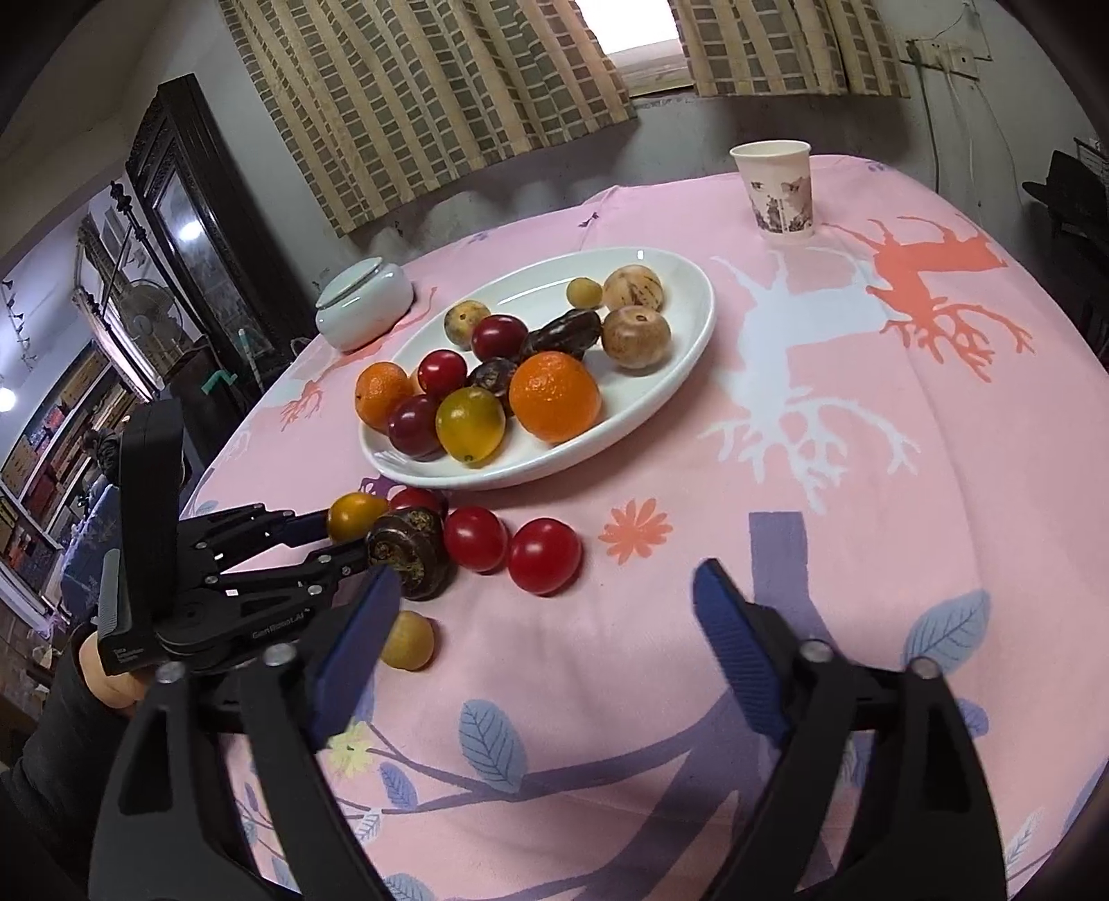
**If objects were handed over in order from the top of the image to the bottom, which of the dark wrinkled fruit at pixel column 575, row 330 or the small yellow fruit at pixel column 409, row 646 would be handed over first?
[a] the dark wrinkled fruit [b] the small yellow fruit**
a

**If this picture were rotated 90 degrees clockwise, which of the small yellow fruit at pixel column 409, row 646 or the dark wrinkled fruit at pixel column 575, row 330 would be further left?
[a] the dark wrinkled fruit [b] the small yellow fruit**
b

